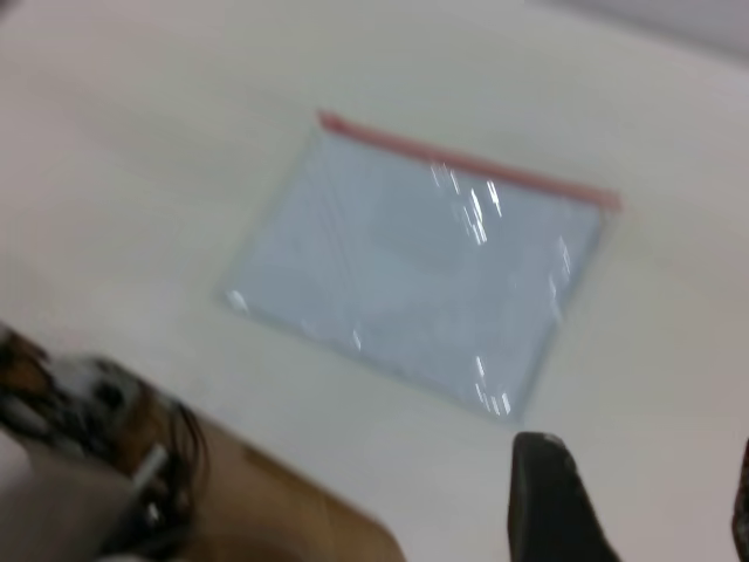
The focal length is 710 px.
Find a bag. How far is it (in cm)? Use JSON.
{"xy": [421, 269], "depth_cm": 66.4}
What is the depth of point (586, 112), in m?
0.702
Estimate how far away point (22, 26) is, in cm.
88.7
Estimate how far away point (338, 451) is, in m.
0.612
